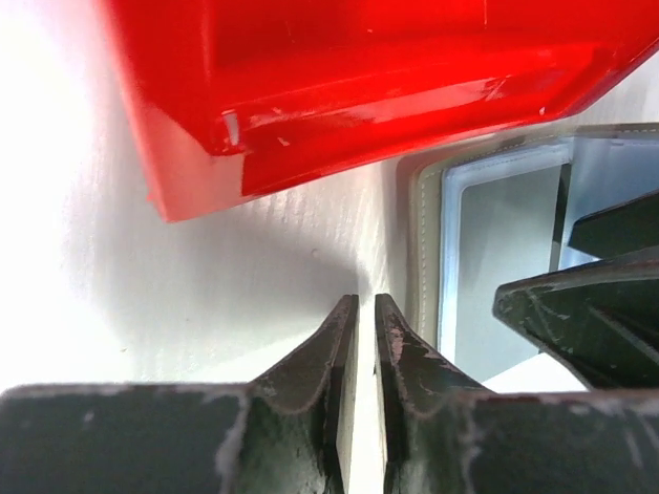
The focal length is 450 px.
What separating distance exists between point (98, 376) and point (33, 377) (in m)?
0.014

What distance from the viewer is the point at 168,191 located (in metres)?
0.077

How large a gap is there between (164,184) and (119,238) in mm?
47

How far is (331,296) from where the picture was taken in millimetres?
146

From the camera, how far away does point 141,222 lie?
4.53 inches

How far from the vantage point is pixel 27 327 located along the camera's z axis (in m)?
0.112

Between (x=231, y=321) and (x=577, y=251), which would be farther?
(x=577, y=251)

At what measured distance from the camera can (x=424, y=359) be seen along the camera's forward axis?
88mm

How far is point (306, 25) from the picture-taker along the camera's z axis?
0.116 m

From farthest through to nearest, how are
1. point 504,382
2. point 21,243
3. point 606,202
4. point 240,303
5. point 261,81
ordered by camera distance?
point 504,382, point 606,202, point 240,303, point 21,243, point 261,81

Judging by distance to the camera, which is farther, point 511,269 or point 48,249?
point 511,269

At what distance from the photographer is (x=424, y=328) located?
161mm

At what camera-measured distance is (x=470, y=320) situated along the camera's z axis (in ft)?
0.548

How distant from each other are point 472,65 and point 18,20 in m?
0.091

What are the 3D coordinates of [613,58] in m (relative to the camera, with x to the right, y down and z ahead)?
(0.068, -0.046, 0.103)

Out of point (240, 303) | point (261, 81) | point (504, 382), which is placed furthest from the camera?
point (504, 382)

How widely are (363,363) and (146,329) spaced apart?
0.072 metres

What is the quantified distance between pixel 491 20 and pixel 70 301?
0.140 meters

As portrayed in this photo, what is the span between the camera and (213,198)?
0.277 ft

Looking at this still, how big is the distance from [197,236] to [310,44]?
58 mm

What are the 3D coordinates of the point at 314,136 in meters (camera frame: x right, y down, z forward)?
(-0.003, -0.021, 0.088)

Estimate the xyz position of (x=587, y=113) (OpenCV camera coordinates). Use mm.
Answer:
(104, -54, 173)

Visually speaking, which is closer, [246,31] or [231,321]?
[246,31]
